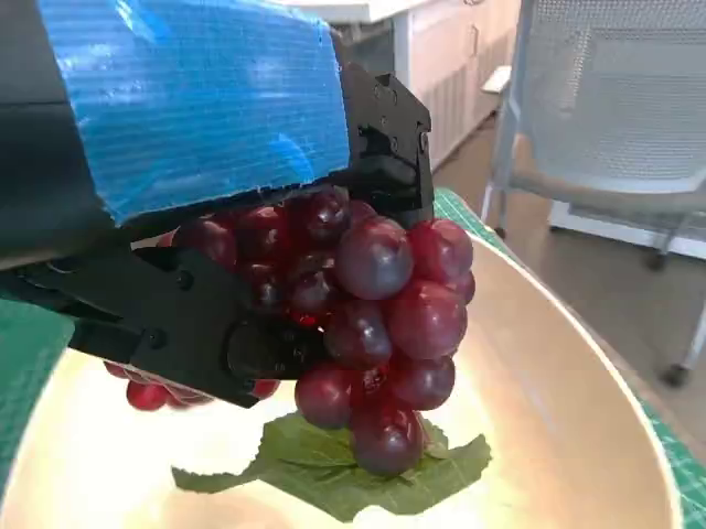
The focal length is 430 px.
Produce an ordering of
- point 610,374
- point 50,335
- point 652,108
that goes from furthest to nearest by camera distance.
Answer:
point 652,108 → point 50,335 → point 610,374

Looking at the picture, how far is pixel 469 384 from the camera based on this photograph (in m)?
0.23

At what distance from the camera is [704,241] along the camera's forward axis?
54.19 inches

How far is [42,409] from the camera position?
0.18 metres

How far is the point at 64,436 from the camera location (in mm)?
184

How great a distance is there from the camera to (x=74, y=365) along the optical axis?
0.20 meters

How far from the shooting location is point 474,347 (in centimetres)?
24.6

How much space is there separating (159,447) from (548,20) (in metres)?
0.92

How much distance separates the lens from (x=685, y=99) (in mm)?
740

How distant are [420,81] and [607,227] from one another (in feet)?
2.95

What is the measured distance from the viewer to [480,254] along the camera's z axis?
0.26 metres

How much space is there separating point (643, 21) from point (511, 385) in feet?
2.60

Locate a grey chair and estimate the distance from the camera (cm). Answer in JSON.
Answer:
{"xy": [618, 111], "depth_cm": 81.4}

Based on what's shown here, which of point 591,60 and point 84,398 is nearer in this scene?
point 84,398

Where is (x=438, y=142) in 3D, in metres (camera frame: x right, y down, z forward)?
(0.406, -0.583, 2.022)

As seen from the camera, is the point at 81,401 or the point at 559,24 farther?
the point at 559,24

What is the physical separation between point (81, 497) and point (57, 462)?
0.058ft

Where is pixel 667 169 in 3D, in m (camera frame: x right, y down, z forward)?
(0.607, -0.188, 0.821)
